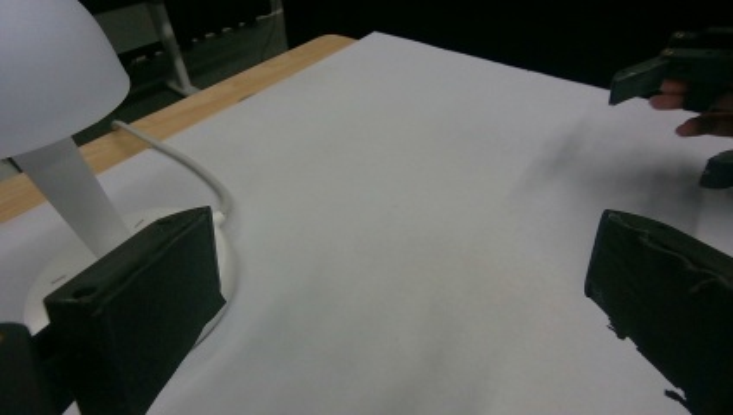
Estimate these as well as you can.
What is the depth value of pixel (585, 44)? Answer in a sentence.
Relative to the camera, pixel (585, 44) sits at a depth of 64.5 cm.
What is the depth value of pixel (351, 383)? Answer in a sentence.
Relative to the camera, pixel (351, 383) sits at a depth of 21.4 cm.
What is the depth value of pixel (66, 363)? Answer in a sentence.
Relative to the camera, pixel (66, 363) sits at a depth of 5.8 cm.
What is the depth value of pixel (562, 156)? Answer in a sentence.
Relative to the camera, pixel (562, 156) sits at a depth of 36.7 cm.
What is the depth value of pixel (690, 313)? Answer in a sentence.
Relative to the camera, pixel (690, 313) sits at a depth of 6.3 cm.
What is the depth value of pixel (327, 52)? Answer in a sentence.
Relative to the camera, pixel (327, 52) sits at a depth of 58.5 cm.
